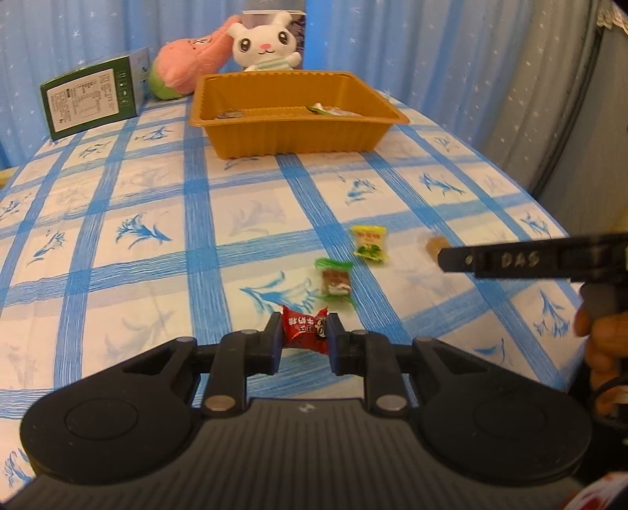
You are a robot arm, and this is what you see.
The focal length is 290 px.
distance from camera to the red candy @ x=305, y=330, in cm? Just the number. 14.2
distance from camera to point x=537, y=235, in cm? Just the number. 29.3
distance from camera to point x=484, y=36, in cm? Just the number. 65.9
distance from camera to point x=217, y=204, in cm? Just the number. 28.3
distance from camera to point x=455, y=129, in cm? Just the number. 93.5
